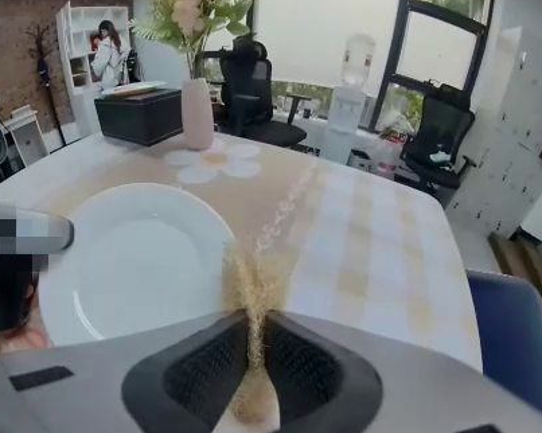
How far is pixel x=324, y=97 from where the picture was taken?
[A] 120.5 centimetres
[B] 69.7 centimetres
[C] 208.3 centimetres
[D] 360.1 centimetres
C
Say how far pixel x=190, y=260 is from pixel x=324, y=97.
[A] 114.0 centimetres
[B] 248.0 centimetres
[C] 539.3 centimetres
B
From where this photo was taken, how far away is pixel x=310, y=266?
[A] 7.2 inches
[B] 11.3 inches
A
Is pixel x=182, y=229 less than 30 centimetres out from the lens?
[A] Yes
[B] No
A
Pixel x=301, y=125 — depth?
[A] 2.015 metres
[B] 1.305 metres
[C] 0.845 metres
A
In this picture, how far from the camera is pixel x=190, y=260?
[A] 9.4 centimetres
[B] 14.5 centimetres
B
